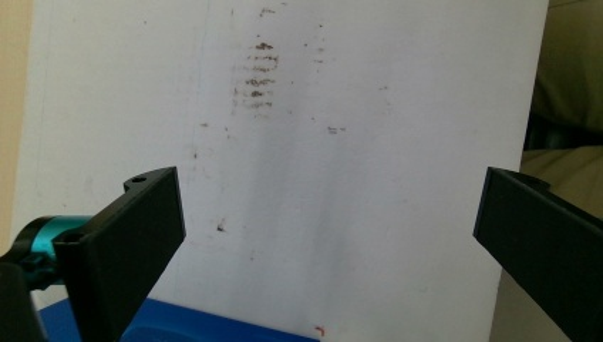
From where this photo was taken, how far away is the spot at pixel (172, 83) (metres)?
around 0.309 m
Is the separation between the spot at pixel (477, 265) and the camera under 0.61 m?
yes
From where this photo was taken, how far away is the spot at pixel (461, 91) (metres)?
around 0.267 m
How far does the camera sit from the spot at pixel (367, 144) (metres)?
around 0.280 m
